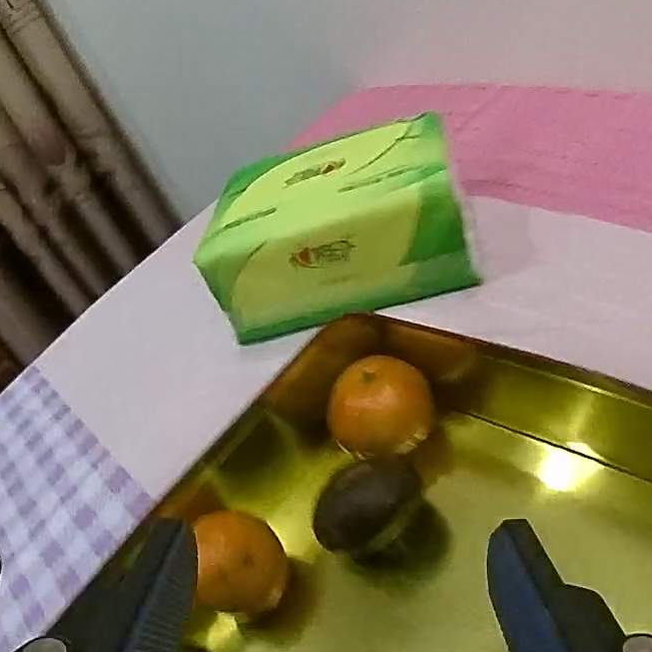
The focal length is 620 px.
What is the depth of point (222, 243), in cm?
29.3
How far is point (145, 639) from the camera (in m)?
0.085
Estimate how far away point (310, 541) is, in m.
0.230
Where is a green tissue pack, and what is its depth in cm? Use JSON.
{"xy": [351, 223], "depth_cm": 27.3}
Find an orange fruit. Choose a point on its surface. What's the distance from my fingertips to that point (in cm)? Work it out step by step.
Where the fingertips would meet: at (344, 544), depth: about 12.9 cm
Orange fruit: at (379, 409), depth: about 22.2 cm
Ahead = object depth - fingertip depth = 22.2 - 12.9 = 9.3 cm
Right of the fingertips: about 1.3 cm
Down from the fingertips: about -2.4 cm
Total distance = sqrt(ahead^2 + right^2 + down^2) = sqrt(9.3^2 + 1.3^2 + (-2.4)^2) = 9.7 cm
